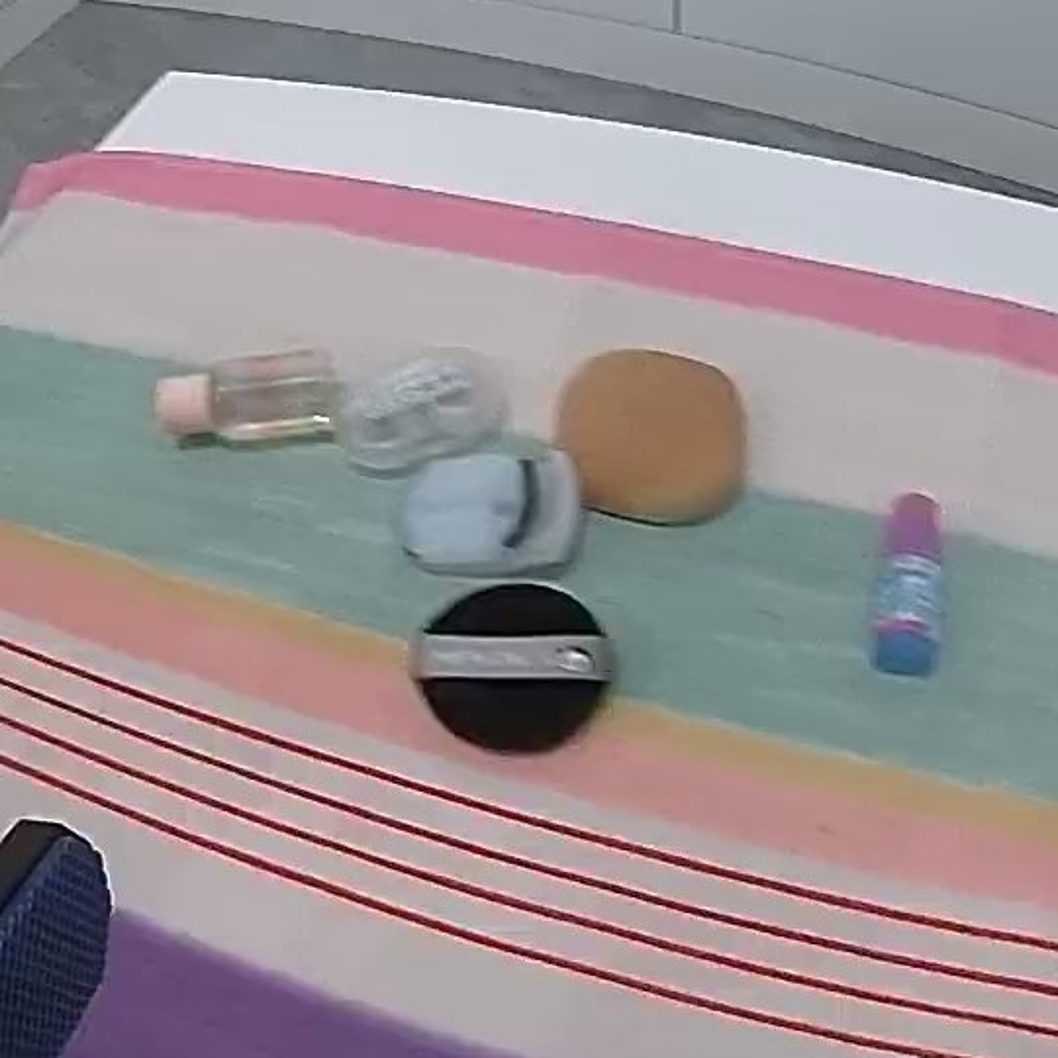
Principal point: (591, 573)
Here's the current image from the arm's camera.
<question>In centimetres, what is the displacement from the camera's optical center to the tan sponge? Use the axes x forward, y left, z up.</question>
<answer>(38.8, -1.7, 2.0)</answer>
<question>Along the camera axes (x forward, y left, z up), how far is the small bottle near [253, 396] from the camera in each direction? Give signed values in centimetres.</question>
<answer>(40.0, 11.9, 3.3)</answer>
